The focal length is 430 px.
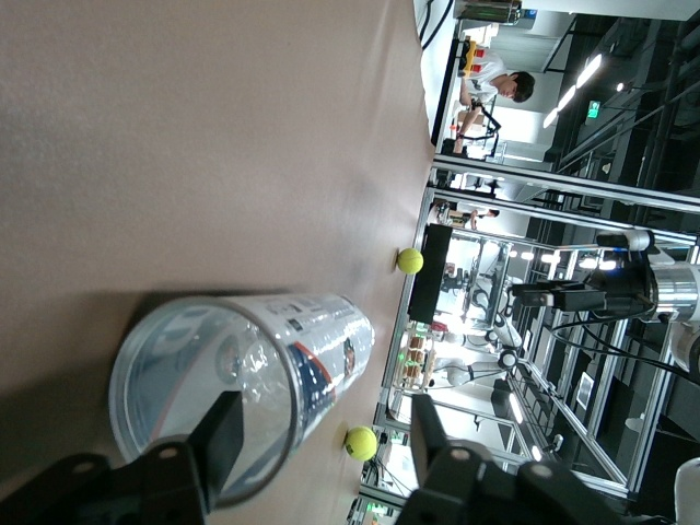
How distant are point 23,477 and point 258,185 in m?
0.17

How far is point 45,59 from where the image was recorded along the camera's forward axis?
0.360 feet

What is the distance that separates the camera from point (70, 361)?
0.14 meters

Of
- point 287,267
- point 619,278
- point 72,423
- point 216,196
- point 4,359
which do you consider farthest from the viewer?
point 619,278

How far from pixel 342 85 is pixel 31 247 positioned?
0.29 m

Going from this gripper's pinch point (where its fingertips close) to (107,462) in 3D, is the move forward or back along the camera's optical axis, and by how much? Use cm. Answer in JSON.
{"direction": "back", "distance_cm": 5.4}

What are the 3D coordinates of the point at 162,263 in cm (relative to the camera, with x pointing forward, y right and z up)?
(17.5, -7.9, 0.2)

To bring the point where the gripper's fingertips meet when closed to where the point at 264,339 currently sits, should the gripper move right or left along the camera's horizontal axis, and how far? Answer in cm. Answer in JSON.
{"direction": "left", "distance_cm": 3.4}

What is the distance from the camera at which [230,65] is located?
191 mm

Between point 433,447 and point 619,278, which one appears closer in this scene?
point 433,447

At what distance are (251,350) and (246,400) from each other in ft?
0.08

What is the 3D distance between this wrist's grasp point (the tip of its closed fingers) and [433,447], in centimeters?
5.6

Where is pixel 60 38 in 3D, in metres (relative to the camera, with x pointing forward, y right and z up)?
(0.113, -0.078, 0.061)

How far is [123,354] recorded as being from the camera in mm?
160

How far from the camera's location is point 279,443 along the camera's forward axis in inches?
7.07

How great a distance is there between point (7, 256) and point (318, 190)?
0.26 m

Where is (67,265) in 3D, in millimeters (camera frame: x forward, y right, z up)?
(129, -88, 1)

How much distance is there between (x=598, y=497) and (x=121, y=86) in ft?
0.58

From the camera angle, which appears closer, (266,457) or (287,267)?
(266,457)

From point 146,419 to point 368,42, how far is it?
14.70 inches

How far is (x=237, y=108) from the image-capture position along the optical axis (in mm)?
205

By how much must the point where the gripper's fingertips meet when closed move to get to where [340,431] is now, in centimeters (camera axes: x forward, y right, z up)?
(60.8, -1.3, -23.7)

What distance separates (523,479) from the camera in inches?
4.06

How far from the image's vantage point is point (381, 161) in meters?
0.59

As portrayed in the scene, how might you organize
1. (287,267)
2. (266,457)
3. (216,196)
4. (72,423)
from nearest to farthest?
(72,423)
(266,457)
(216,196)
(287,267)

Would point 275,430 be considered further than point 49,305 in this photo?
Yes

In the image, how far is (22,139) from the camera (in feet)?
0.36
